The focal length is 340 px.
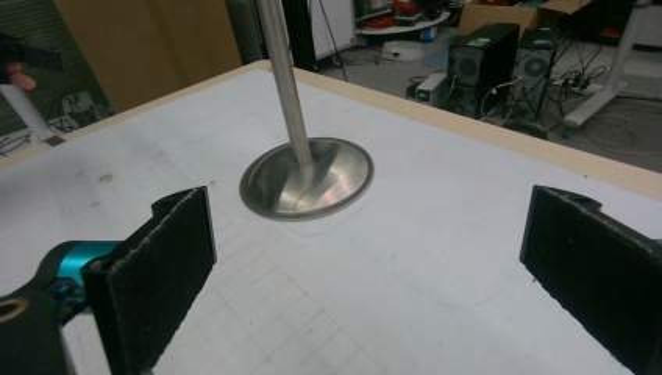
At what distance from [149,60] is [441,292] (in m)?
1.907

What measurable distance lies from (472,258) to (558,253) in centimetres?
19.2

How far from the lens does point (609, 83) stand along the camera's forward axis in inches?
60.98

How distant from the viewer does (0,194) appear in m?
0.434

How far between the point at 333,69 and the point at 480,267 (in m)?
2.489

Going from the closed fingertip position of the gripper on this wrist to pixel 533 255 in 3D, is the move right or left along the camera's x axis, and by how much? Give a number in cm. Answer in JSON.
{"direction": "right", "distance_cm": 4.4}

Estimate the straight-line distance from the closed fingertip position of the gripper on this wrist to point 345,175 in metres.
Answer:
0.244

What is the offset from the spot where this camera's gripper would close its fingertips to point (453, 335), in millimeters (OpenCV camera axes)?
(70, 88, 104)

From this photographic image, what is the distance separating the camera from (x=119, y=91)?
1691mm

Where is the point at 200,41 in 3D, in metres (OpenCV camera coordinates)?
(-0.696, -0.777, 1.804)

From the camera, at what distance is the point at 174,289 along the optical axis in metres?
0.073

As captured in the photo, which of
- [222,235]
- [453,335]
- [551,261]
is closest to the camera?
[551,261]

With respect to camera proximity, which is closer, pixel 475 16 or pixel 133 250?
pixel 133 250

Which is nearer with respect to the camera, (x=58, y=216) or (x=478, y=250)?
(x=478, y=250)

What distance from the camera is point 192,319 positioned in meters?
0.250

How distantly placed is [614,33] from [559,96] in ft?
3.212

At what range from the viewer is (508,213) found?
0.292 metres

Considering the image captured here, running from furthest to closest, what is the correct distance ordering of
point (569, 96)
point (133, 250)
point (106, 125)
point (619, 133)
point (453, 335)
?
point (569, 96) → point (619, 133) → point (106, 125) → point (453, 335) → point (133, 250)

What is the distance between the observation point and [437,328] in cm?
22.0

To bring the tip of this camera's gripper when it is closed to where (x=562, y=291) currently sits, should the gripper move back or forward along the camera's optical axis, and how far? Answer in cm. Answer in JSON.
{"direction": "back", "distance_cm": 3.3}

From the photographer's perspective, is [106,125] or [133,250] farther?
[106,125]

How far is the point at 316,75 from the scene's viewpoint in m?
0.627

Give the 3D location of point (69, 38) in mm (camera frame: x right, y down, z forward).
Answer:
(-1599, -908, 2060)

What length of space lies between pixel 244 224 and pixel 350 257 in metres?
0.113

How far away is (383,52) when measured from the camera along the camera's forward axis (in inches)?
104.55

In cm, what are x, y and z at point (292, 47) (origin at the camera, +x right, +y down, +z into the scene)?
(-16.3, -59.4, 144.8)
